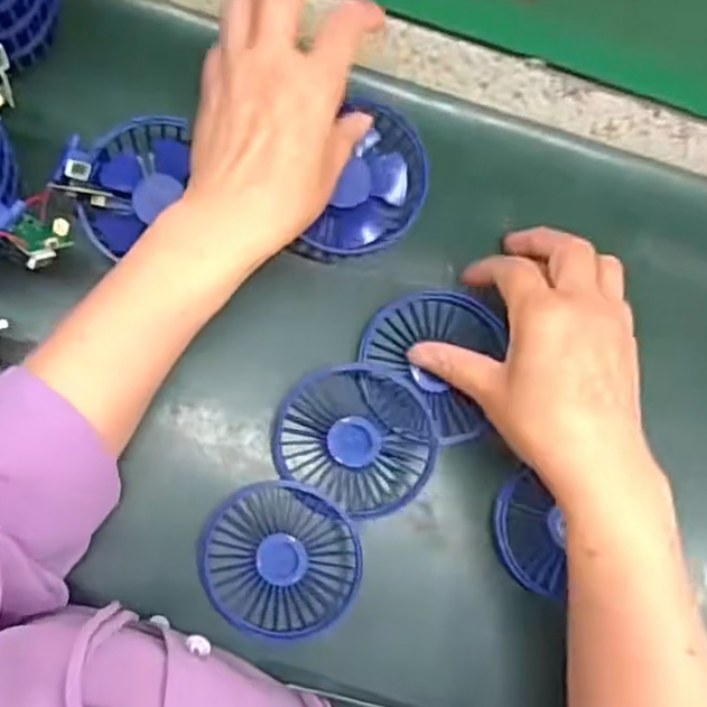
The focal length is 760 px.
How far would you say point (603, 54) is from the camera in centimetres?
70.0

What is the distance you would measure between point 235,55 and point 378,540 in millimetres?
275

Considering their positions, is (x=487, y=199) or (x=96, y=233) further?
(x=487, y=199)

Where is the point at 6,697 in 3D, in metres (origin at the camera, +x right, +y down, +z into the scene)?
(-0.113, 0.112, 0.223)

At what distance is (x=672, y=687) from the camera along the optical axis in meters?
0.38

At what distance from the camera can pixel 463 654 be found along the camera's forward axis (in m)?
0.45

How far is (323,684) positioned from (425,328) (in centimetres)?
21.6

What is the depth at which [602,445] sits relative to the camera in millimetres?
391

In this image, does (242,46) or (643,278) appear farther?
(643,278)

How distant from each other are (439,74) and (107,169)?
0.685 feet

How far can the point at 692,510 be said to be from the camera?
506 mm

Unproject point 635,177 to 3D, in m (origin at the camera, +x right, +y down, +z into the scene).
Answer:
(0.156, -0.101, 0.498)

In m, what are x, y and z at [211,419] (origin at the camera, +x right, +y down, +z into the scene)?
(-0.086, 0.039, 0.437)

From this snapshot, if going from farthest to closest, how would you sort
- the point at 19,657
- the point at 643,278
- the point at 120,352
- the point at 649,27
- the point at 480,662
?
the point at 649,27
the point at 643,278
the point at 480,662
the point at 120,352
the point at 19,657

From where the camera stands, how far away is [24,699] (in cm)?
22.7

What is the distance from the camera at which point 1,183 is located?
37.5cm

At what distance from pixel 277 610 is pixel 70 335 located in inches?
7.85

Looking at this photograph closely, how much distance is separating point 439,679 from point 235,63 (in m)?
0.35

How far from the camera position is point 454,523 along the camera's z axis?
458mm

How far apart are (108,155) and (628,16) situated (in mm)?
471

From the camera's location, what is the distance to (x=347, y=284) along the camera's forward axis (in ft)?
1.54

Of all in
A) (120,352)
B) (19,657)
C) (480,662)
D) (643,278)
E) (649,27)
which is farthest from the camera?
(649,27)

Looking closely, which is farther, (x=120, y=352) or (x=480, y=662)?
(x=480, y=662)
